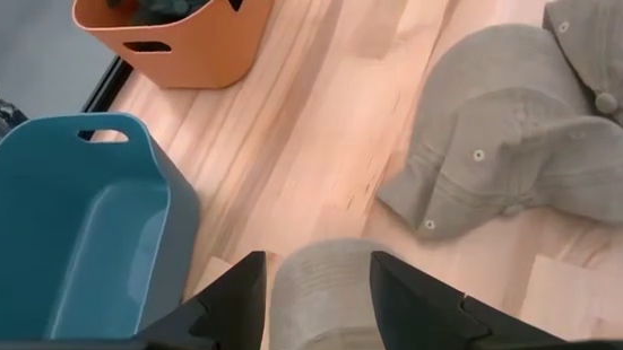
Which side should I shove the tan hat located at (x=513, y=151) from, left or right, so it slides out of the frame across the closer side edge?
left
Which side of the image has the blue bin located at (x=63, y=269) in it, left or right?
left
